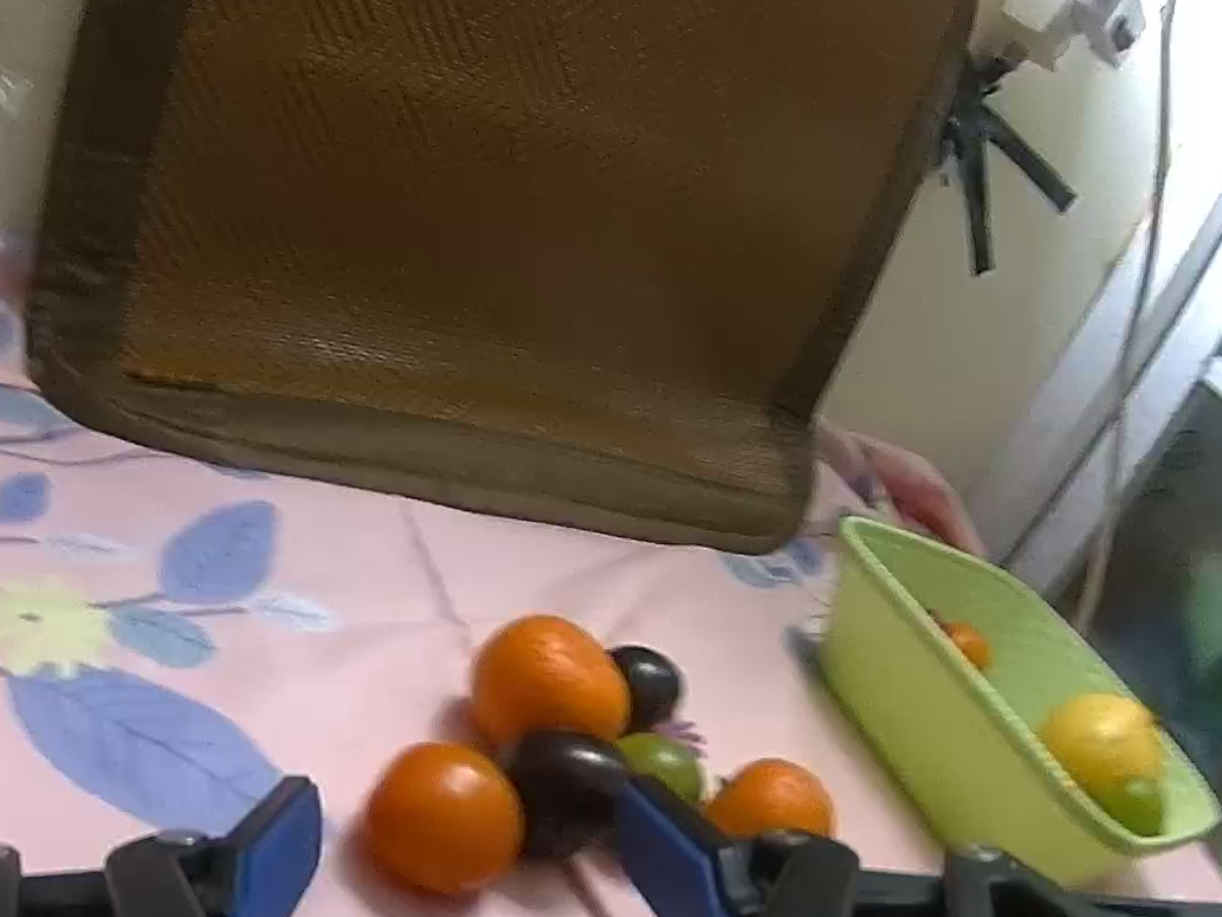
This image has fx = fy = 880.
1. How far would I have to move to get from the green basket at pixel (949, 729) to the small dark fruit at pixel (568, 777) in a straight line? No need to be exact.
About 16 cm.
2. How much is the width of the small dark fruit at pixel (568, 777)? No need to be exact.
I'd estimate 2 cm.
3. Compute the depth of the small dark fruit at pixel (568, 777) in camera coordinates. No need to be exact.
Around 17 cm.
